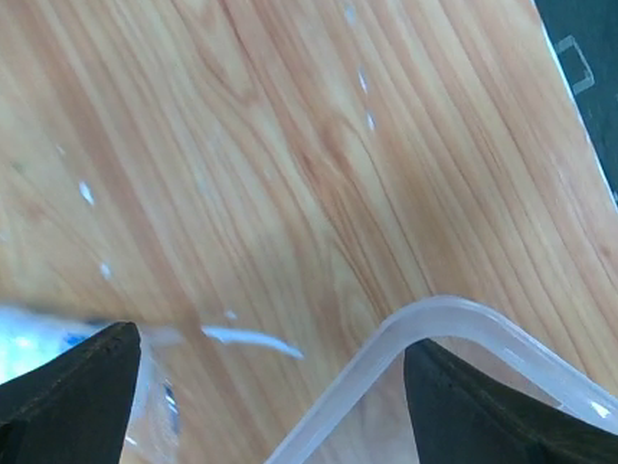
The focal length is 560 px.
Query: How much further from the camera does the spot at pixel [427, 137] appear to be than the spot at pixel [499, 430]? Use a full sentence.
Result: The camera's distance to the spot at pixel [427, 137] is greater than its distance to the spot at pixel [499, 430] by 0.067 meters.
Query: How far back from the lens is the spot at pixel [45, 111]? Use a full sentence.
Result: Looking through the camera, the spot at pixel [45, 111] is about 0.175 meters away.
Query: Need to know the nearer one: the spot at pixel [440, 46] or the spot at pixel [238, 418]. Use a full sentence.
Result: Of the spot at pixel [238, 418] and the spot at pixel [440, 46], the one nearer the lens is the spot at pixel [440, 46].
Query: What's the as-the-crow-flies distance from the spot at pixel [378, 154] to the spot at pixel [579, 258]? Use a full sentence.
Result: Measured in 3D, the distance from the spot at pixel [378, 154] to the spot at pixel [579, 258] is 0.060 meters.
Query: Checking: how far is the spot at pixel [579, 258] from my camera right now? Use a full sentence.
Result: The depth of the spot at pixel [579, 258] is 0.153 meters.
